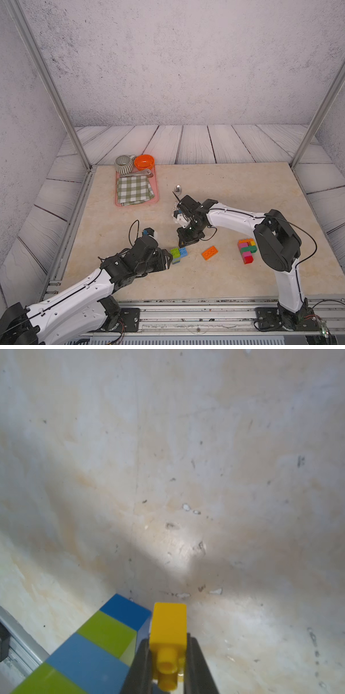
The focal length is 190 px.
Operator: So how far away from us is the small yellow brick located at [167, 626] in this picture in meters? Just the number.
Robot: 0.077
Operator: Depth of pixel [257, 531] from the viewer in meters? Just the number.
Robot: 0.094
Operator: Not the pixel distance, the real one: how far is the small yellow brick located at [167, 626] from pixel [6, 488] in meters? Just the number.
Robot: 0.180
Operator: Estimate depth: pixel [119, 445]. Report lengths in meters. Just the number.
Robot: 0.111
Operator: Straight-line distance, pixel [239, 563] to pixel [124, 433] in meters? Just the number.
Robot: 0.090
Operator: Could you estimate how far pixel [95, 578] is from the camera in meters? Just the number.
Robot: 0.152
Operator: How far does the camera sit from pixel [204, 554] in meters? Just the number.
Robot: 0.108
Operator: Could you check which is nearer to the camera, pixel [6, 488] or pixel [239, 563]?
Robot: pixel [239, 563]
